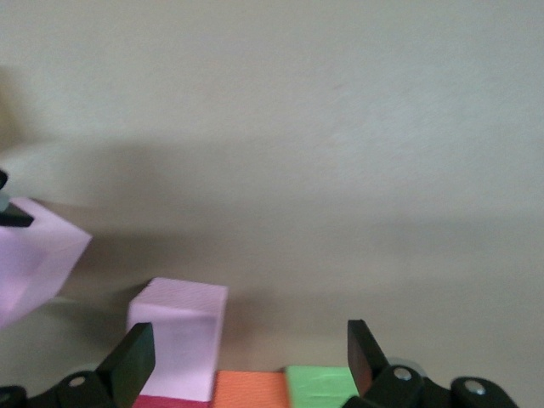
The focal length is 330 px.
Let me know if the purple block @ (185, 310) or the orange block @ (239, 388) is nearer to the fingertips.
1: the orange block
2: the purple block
2
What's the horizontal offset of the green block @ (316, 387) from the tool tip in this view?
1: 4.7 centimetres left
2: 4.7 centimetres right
2
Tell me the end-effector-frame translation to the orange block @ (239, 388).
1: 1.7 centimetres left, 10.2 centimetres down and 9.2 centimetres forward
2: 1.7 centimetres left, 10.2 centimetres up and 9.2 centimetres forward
1
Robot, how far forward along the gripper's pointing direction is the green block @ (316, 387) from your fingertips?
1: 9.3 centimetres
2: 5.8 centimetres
1
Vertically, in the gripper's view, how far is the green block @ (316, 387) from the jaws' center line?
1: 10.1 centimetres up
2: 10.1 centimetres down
2
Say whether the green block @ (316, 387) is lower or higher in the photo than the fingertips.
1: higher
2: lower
2
